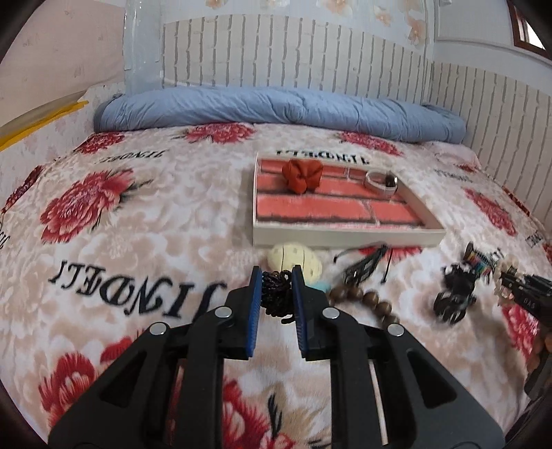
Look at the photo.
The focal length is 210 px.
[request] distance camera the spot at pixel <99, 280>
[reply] The camera is 191 mm from the spot at pixel <99, 280>.
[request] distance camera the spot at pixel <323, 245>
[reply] The camera is 274 mm from the spot at pixel <323, 245>.
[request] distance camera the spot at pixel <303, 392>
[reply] The camera is 133 mm from the spot at pixel <303, 392>.
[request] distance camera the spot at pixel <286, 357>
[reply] The camera is 162 mm from the spot at pixel <286, 357>.
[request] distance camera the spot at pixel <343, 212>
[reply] The camera is 348 mm from the spot at pixel <343, 212>.
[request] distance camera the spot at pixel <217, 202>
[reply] The camera is 340 mm from the spot at pixel <217, 202>.
